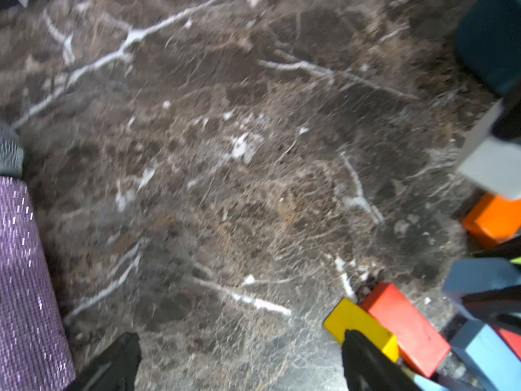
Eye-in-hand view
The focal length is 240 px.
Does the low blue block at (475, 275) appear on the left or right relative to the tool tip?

right

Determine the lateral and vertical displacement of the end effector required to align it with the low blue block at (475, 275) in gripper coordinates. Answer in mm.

161 right, 24 down

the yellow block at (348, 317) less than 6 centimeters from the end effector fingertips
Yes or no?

No.

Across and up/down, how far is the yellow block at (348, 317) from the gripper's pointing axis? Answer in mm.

86 right, 69 down

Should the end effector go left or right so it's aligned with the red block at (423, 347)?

right

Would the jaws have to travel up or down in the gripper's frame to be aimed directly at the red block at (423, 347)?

down

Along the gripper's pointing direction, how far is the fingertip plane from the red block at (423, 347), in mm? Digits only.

51

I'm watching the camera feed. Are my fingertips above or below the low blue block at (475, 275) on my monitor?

Below.

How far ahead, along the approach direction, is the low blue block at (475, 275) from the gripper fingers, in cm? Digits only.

6.1

